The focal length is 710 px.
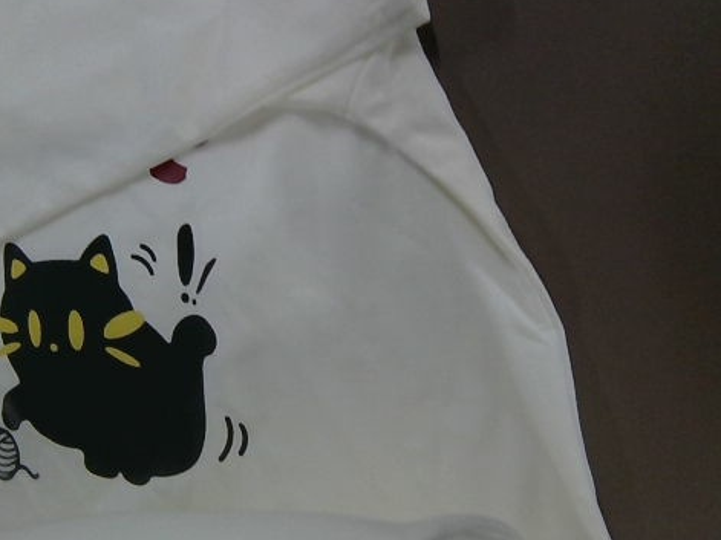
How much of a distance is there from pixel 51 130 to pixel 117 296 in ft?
0.28

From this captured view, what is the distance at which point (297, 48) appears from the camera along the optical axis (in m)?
0.28

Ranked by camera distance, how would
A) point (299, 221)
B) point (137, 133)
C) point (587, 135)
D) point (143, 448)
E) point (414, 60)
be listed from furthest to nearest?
point (143, 448)
point (137, 133)
point (299, 221)
point (414, 60)
point (587, 135)

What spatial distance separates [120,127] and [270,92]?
3.18 inches

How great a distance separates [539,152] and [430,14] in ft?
0.21

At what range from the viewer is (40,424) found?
1.230ft

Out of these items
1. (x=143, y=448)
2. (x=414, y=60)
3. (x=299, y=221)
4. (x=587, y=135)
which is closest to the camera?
(x=587, y=135)

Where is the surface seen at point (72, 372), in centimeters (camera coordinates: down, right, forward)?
(5.2, -14.7, 35.7)

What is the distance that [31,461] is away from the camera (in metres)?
0.38

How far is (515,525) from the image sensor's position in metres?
0.27

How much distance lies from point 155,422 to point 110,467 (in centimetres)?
4.2

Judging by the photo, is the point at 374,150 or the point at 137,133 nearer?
the point at 374,150

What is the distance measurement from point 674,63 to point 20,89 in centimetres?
29.3

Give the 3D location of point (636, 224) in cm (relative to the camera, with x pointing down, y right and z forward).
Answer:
(-1.5, 9.0, 23.5)

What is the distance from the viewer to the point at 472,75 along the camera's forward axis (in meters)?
0.25

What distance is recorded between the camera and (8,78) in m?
0.34

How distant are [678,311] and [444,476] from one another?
0.11 metres

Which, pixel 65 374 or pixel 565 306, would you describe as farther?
pixel 65 374

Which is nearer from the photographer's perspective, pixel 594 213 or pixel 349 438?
pixel 594 213

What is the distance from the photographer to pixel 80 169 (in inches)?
13.10

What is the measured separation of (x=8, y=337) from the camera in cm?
37.6

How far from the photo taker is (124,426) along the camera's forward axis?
1.139 feet

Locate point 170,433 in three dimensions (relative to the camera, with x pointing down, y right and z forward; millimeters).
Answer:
(77, -90, 334)
